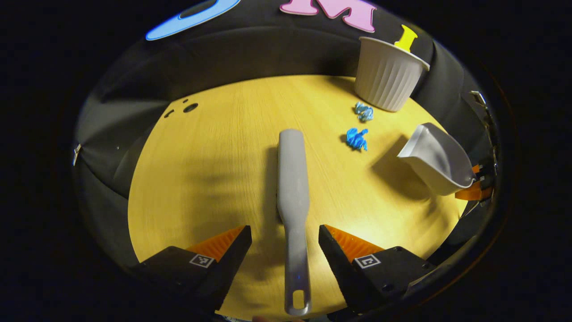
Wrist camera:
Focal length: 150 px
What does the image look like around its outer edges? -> Dark and curved, like a fisheye view
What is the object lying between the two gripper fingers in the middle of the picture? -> It is a long grey tool with a narrow handle that has a hole at its end.
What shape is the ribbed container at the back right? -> A round cup shape, wider at the top
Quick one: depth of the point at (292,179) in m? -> About 0.150 m.
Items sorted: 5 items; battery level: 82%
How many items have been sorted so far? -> 5 items
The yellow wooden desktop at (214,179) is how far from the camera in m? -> About 0.201 m.
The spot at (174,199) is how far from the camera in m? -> About 0.175 m.
